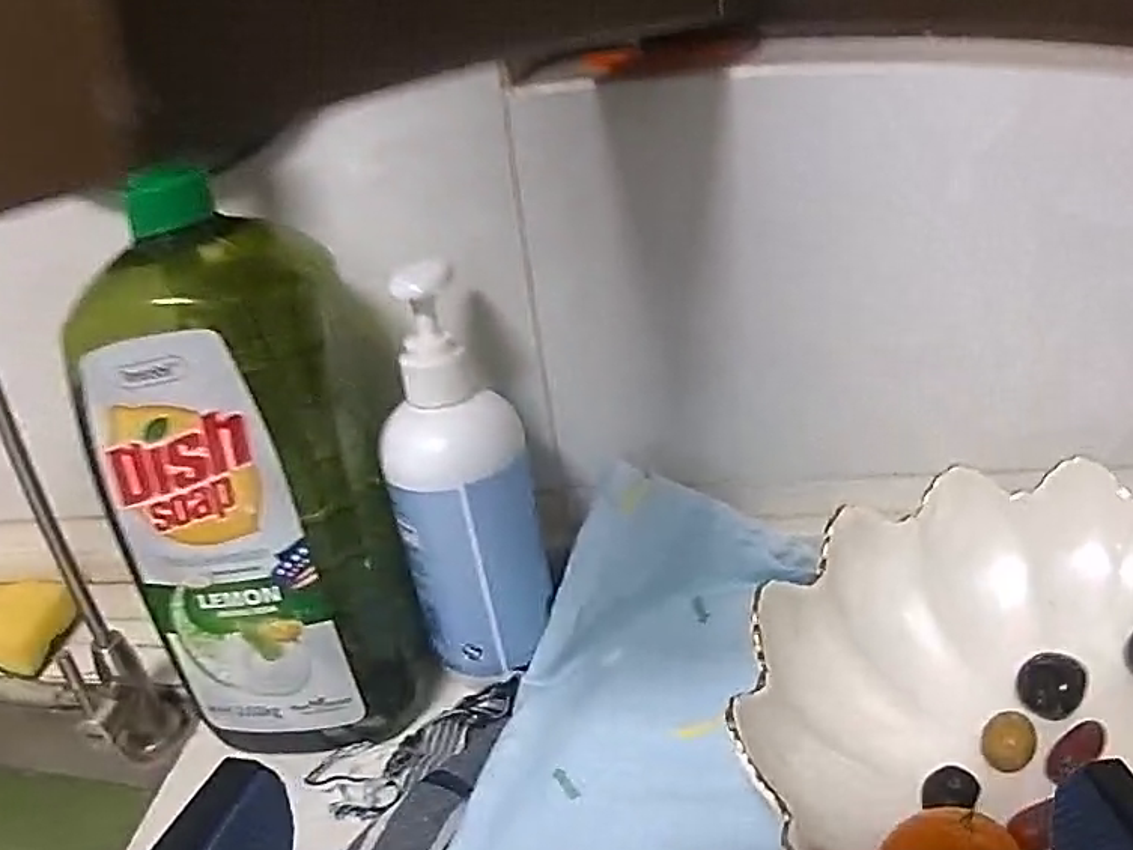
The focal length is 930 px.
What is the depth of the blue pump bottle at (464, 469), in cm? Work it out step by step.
Real span ~ 5.9 cm
Edge pixels: (385, 485), (528, 457)
Span in the image = sqrt((528 - 385)**2 + (485 - 457)**2) = 146 px
Depth = focal length * real span / span in the image = 930 * 5.9 / 146 = 37.6 cm
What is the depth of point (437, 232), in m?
0.375
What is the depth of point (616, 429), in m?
0.422
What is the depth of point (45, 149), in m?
0.085
